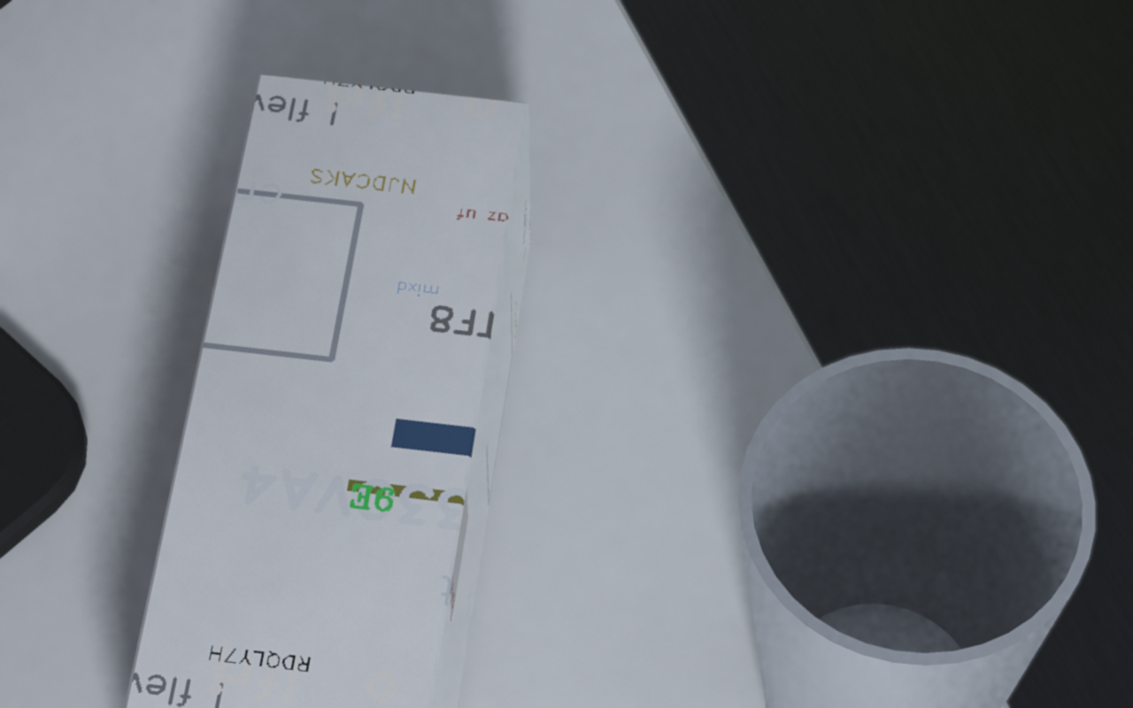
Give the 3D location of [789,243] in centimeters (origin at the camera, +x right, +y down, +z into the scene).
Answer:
(11.2, -5.5, 166.7)

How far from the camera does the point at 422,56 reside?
0.950 metres

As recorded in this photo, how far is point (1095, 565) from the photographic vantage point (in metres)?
1.576

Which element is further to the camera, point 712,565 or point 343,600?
point 712,565

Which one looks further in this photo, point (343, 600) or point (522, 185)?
point (522, 185)

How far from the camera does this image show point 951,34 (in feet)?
5.682

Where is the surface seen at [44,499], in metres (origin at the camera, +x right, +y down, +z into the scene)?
(-0.137, 0.038, 0.867)

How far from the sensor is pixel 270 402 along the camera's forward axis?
0.812 metres

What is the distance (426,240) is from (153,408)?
104 mm

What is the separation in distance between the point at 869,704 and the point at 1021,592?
62 mm

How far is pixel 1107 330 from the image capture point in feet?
5.386

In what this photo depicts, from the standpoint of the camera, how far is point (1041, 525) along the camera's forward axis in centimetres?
78.5

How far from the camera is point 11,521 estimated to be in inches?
33.99

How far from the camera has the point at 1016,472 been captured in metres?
0.788

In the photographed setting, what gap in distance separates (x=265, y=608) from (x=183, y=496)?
36 millimetres

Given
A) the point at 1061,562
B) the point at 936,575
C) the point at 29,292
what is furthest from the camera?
the point at 29,292

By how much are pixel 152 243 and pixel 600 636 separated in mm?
172
